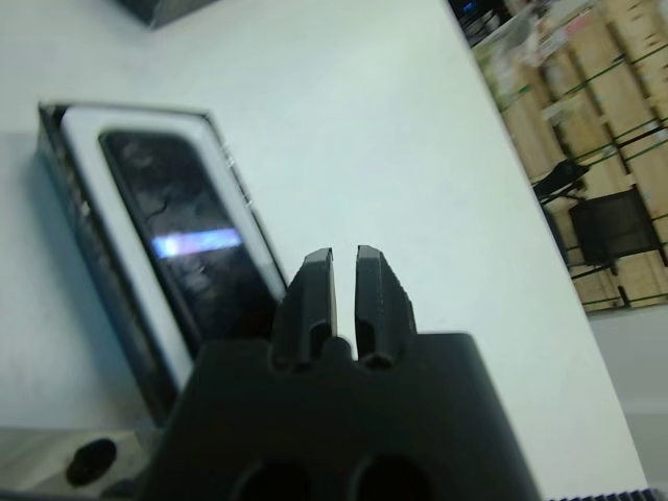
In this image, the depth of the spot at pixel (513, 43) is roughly 201 centimeters.
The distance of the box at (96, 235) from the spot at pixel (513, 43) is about 269 centimeters.
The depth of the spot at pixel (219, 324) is 9 centimeters.
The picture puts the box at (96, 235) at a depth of 8 centimeters.
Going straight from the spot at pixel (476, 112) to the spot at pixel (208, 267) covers 45 centimeters.
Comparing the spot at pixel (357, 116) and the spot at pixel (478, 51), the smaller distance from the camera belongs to the spot at pixel (357, 116).
